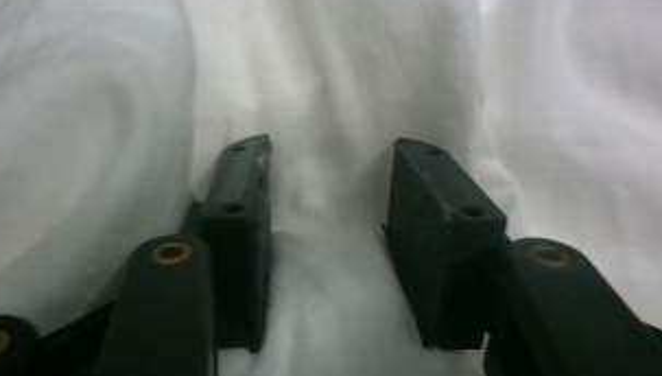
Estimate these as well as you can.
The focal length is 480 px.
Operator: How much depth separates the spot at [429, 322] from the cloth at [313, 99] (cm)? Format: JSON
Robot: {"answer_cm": 3.2}
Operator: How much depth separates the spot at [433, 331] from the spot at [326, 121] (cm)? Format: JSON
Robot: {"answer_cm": 3.1}
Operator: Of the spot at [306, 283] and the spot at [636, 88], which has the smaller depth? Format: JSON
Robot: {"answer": "spot at [306, 283]"}
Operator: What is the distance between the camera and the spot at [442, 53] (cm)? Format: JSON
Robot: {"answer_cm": 10.9}
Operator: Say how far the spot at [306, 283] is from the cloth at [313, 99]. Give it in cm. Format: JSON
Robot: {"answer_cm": 4.7}
